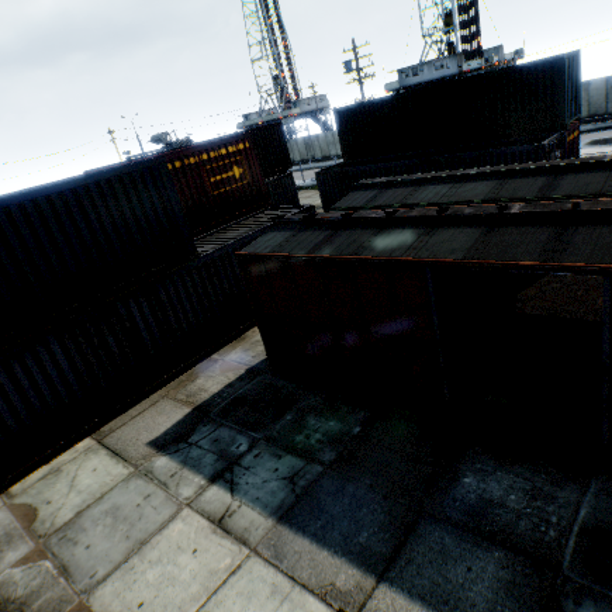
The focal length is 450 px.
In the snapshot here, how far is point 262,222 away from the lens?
16.5m

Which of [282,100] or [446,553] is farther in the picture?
[282,100]

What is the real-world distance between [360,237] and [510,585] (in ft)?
20.5

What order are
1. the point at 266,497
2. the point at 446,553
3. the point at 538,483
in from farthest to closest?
the point at 266,497
the point at 538,483
the point at 446,553

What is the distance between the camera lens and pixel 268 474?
894 cm

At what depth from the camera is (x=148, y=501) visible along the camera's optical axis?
9106 millimetres

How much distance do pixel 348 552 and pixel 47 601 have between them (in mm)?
4992

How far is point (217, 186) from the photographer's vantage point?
55.2 feet

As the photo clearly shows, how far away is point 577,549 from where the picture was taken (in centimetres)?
615

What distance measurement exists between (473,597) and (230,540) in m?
3.91

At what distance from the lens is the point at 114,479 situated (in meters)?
10.00

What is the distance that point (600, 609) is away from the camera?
545 cm

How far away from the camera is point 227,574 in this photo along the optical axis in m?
7.20

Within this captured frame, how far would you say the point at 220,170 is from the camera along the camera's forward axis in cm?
1682

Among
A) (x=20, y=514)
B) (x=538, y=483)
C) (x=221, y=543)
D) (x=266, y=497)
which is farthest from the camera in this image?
(x=20, y=514)

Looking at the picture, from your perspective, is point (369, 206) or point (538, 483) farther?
point (369, 206)

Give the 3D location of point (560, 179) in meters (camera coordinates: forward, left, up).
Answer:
(9.54, -5.56, 2.78)

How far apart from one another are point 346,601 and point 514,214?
6509 mm

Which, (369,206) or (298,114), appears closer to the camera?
(369,206)

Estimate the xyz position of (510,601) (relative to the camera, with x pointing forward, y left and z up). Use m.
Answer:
(5.80, -2.62, -3.76)

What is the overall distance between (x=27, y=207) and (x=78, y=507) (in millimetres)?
6532

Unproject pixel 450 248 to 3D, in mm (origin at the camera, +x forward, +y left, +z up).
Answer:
(7552, -2475, 998)

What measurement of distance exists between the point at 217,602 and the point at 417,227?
280 inches
